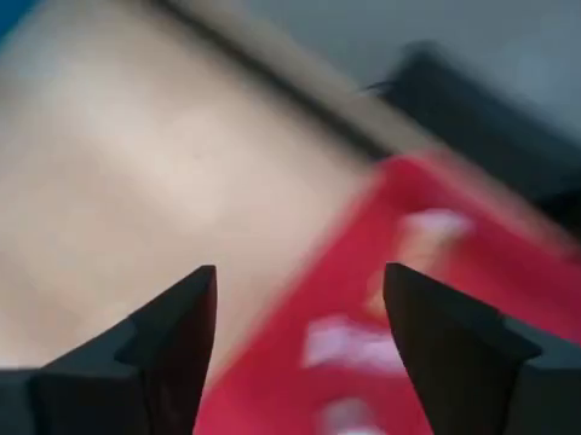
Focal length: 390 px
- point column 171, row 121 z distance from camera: 27 cm
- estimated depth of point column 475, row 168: 26 cm
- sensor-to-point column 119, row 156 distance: 27 cm
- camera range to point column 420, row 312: 9 cm
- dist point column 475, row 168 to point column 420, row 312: 20 cm
